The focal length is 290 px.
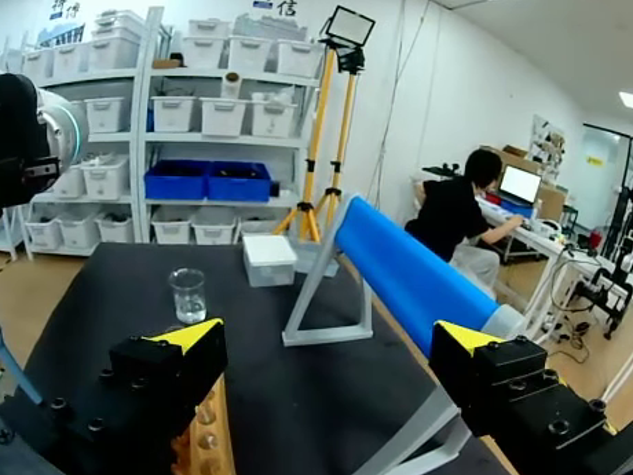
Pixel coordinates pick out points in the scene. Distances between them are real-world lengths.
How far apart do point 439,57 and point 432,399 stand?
122.63 inches

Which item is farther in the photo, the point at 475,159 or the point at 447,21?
the point at 447,21

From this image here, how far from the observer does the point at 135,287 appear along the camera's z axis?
0.54 m

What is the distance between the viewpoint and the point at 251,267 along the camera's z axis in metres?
0.60

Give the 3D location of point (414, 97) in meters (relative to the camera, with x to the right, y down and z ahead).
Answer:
(0.941, -1.350, 2.453)

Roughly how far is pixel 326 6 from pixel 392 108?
113.5cm

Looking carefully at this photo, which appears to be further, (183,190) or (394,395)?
(183,190)

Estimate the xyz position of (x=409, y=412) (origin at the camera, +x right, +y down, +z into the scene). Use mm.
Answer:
(133, 261, 358)

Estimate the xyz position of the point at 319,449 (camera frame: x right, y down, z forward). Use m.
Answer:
(0.001, 0.271, 0.298)

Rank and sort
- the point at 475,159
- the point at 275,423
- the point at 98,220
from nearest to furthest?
the point at 275,423
the point at 475,159
the point at 98,220

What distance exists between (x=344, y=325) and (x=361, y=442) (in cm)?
25.2

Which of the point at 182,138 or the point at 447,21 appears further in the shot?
the point at 447,21

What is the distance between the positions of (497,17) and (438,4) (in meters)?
0.64

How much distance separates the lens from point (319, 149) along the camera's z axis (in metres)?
2.39

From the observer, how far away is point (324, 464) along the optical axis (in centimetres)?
27.7

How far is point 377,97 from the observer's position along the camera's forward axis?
2.37 m

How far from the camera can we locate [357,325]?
52.6cm

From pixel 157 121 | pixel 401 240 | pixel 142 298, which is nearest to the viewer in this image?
pixel 401 240

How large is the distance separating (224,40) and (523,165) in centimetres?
345.2

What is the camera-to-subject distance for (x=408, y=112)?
98.64 inches

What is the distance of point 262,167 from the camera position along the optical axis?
7.266ft

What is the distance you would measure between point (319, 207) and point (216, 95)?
119.6cm

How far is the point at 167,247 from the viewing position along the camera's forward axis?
725 mm
